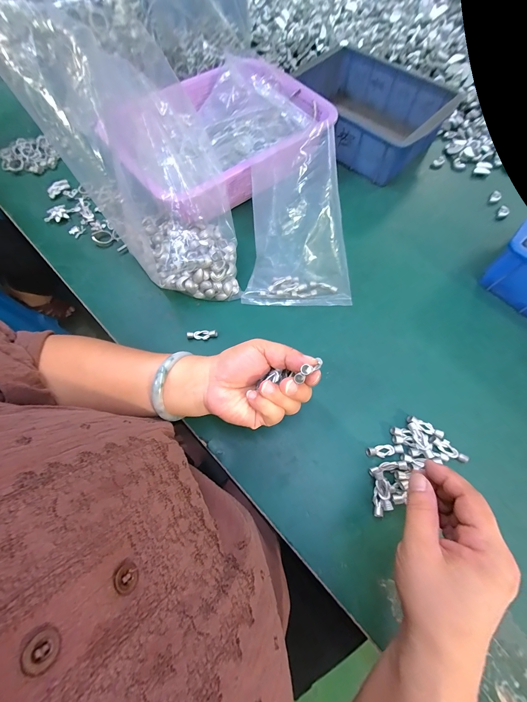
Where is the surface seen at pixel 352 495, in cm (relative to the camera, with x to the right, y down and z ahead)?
(9.1, 14.9, 27.7)

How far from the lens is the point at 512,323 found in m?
0.35

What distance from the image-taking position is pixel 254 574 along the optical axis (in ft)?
0.61

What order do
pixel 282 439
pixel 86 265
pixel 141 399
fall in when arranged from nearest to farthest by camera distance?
pixel 141 399 → pixel 282 439 → pixel 86 265

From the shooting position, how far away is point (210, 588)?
159 mm

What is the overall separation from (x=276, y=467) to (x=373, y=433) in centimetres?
11.5

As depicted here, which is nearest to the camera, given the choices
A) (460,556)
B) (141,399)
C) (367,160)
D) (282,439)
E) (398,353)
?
(460,556)

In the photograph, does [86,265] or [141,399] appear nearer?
[141,399]

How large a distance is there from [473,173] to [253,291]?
43.8 centimetres

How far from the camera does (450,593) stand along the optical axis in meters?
0.16

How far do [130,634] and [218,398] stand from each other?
0.14 metres

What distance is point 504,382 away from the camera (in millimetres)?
317

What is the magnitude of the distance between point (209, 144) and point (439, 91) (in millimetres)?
387

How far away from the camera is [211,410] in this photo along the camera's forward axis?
24.1cm

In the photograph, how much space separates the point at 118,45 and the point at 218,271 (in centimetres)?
42.5

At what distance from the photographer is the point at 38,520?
0.13 meters

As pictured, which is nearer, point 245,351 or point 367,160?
point 245,351

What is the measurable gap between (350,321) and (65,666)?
1.165 feet

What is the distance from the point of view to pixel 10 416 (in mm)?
169

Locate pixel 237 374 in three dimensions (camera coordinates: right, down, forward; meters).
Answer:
(-0.023, 0.021, 0.235)

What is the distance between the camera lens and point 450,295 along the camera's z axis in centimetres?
36.7

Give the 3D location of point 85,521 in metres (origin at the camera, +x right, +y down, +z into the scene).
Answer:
(-0.093, 0.089, 0.140)
